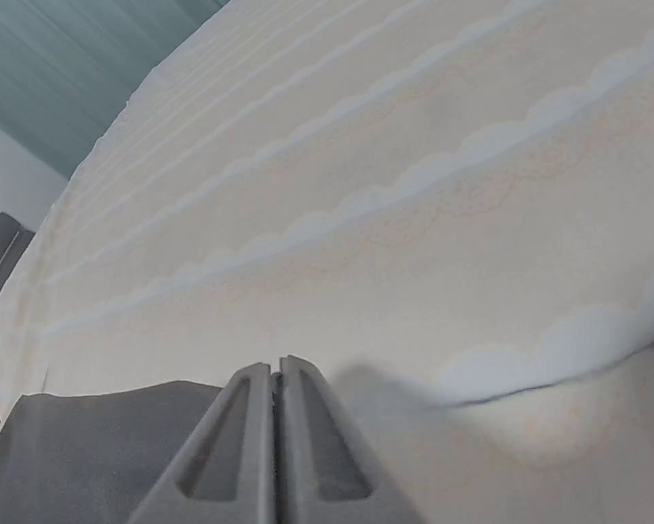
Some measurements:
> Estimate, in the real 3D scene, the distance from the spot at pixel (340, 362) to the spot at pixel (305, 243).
5.7 centimetres
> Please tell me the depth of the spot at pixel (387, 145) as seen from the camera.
15.6 centimetres
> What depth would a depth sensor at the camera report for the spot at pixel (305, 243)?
15.5 centimetres
